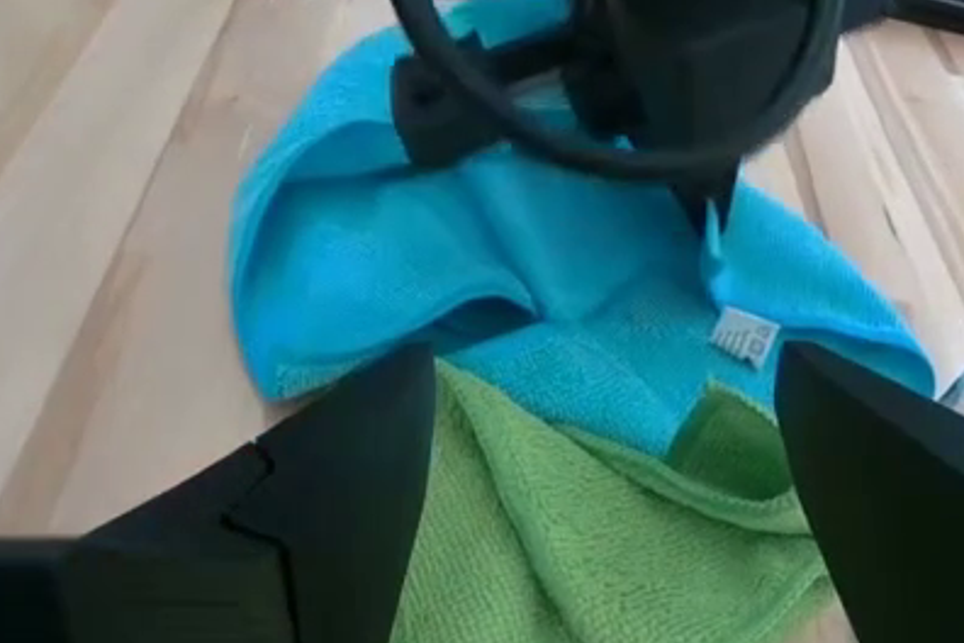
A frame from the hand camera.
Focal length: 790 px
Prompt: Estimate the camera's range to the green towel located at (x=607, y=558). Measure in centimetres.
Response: About 18.2 centimetres

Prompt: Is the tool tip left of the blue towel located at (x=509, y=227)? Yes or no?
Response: No

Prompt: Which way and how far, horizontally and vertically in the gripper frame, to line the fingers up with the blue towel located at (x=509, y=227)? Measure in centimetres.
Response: Left by 2.3 centimetres and down by 4.0 centimetres

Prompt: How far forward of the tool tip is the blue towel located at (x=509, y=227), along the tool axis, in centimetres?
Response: About 16.9 centimetres

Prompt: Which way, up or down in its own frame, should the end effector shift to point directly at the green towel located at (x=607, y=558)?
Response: Down

